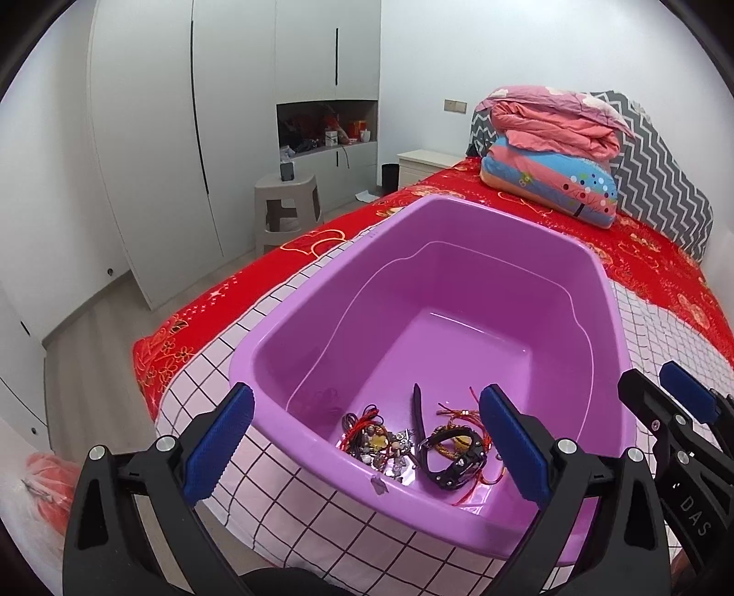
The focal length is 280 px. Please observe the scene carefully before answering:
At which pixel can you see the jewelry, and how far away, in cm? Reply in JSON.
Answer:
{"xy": [413, 447], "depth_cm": 28.5}

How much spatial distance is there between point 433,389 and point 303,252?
406 mm

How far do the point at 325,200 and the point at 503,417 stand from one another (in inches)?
83.05

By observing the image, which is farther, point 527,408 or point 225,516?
point 527,408

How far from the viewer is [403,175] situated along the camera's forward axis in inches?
70.80

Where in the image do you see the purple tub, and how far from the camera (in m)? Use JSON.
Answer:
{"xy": [459, 220], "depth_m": 0.363}

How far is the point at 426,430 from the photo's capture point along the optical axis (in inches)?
11.85

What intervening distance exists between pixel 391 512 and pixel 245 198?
5.485 feet

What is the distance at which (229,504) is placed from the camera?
235mm

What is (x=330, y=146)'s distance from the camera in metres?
1.866

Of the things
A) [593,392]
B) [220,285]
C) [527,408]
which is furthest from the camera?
[220,285]

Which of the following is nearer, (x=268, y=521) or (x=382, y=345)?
(x=268, y=521)

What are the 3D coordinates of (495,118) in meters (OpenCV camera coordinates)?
(0.533, -0.781, 0.890)

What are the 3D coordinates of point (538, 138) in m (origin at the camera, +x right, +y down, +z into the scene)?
(0.683, -0.671, 0.822)

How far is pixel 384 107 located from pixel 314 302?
238.8 centimetres

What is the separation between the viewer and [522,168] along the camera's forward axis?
89.7 centimetres

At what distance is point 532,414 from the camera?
278mm

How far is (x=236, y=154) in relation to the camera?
1239mm

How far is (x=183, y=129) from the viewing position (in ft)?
3.037
